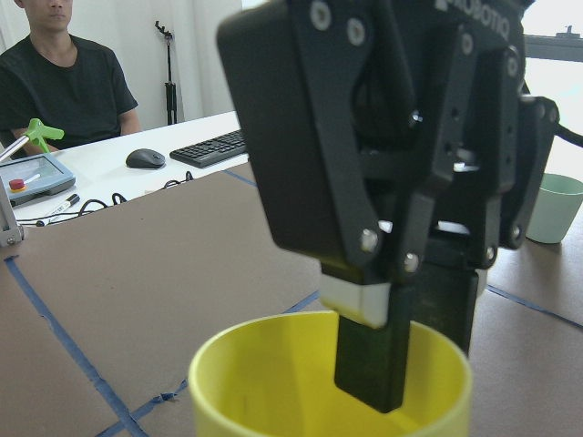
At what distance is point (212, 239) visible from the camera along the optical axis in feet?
2.027

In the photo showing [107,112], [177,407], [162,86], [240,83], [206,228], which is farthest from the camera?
[162,86]

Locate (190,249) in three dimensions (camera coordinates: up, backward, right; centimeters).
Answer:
(-4.1, -59.6, -14.2)

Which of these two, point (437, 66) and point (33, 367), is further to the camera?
point (33, 367)

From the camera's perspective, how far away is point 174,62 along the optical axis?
8.553ft

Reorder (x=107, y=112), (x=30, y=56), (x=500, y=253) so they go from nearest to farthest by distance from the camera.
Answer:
(x=500, y=253) → (x=30, y=56) → (x=107, y=112)

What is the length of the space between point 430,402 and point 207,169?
104.1cm

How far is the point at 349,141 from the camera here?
0.102m

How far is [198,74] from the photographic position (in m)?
2.506

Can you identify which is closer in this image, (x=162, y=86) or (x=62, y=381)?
(x=62, y=381)

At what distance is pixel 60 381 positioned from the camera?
395mm

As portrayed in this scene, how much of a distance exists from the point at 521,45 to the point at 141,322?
17.22 inches

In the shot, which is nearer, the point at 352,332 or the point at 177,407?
the point at 352,332

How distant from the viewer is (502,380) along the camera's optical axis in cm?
39.2

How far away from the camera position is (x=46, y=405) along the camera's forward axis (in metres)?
0.371

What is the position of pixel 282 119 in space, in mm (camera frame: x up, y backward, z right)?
(24, -100, -2)

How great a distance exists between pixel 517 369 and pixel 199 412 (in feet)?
1.269

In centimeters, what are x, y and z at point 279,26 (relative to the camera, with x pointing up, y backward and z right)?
(4.1, -8.9, -0.3)

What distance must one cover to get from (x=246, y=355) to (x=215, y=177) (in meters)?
0.699

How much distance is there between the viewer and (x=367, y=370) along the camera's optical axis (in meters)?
0.127

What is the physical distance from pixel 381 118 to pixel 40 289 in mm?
533

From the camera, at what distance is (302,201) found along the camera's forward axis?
10.8 cm

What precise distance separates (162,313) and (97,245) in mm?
197
